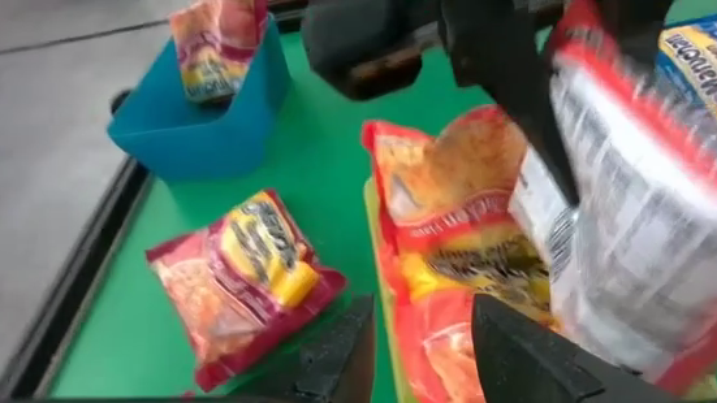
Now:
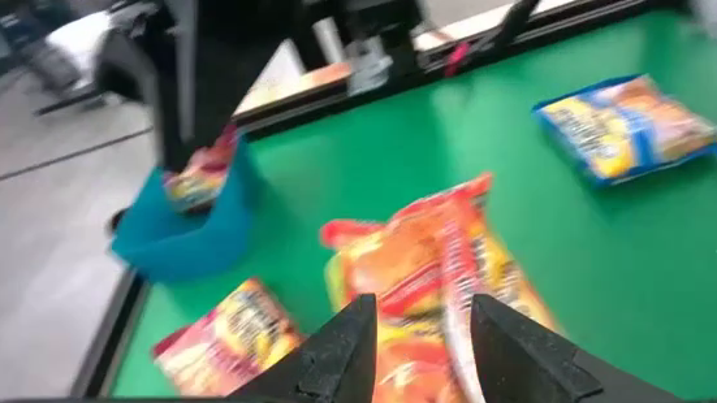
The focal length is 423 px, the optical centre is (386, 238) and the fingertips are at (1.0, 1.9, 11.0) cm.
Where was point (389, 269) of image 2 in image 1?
[434, 189]
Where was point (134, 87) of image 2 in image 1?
out of view
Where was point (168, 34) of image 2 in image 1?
out of view
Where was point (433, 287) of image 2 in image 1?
[489, 221]
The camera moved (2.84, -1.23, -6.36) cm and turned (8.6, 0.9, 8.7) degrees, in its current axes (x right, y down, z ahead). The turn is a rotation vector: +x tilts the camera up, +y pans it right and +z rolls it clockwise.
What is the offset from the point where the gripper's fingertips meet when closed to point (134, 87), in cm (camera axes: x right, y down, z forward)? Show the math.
Match in image 1: out of view, so can't triangulate
Depth ≈ 25.1 cm
Right of the camera ≈ -15.1 cm
Down from the camera ≈ -9.0 cm
From the fingertips = (right, down, depth) - fingertips = (-15.1, -9.0, 25.1) - (1.0, 1.9, 11.0) = (-16.1, -10.9, 14.1) cm
Would the fingertips close on that exact spot? no
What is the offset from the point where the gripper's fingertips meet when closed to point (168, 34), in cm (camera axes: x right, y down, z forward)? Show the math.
Match in image 1: out of view, so can't triangulate
Depth ≈ 21.8 cm
Right of the camera ≈ -11.4 cm
Down from the camera ≈ -10.6 cm
From the fingertips = (right, down, depth) - fingertips = (-11.4, -10.6, 21.8) - (1.0, 1.9, 11.0) = (-12.4, -12.5, 10.8) cm
Would the fingertips close on that exact spot? no
